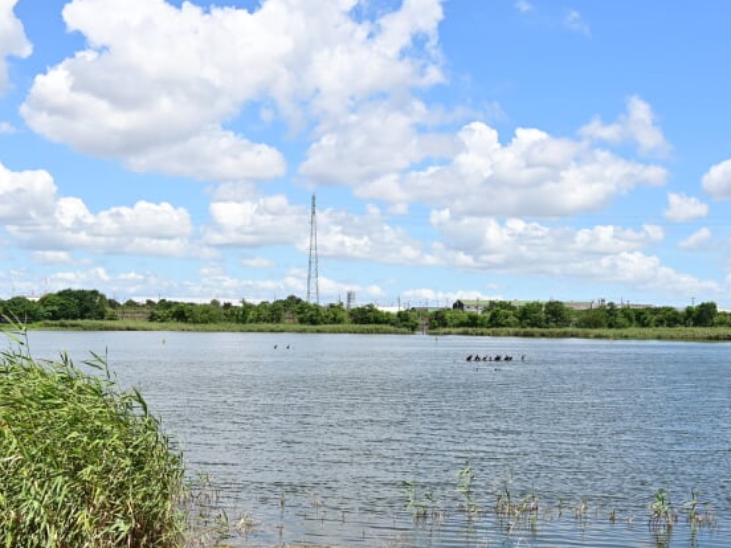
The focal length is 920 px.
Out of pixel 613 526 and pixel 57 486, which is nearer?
pixel 57 486

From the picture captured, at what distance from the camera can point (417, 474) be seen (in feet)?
76.5

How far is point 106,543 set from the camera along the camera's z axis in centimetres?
1100

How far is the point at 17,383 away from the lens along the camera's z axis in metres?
11.7

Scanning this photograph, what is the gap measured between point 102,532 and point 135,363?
2587 inches

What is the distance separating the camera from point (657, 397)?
4951 cm

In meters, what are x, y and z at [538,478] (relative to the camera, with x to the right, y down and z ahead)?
(4.31, 5.14, 23.18)

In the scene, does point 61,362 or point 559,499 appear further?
point 559,499

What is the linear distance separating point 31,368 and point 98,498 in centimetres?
227

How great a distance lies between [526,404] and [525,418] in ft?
22.8

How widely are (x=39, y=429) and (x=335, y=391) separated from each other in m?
39.7

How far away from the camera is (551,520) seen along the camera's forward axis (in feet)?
59.2

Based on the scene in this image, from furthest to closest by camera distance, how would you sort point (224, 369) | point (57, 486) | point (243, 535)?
point (224, 369) → point (243, 535) → point (57, 486)

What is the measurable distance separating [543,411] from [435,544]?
26.2 meters

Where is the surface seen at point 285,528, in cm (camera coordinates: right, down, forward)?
(-149, 472, 1679)

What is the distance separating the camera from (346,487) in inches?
839

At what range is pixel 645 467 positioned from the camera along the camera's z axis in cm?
2551

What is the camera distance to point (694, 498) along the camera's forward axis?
67.2ft

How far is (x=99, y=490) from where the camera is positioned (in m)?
11.2

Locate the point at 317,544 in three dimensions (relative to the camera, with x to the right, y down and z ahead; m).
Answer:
(-0.84, 4.66, 15.62)

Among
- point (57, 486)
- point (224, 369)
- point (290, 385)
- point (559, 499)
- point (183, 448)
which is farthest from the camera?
point (224, 369)

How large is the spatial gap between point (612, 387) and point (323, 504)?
1606 inches

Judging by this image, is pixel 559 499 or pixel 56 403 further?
pixel 559 499
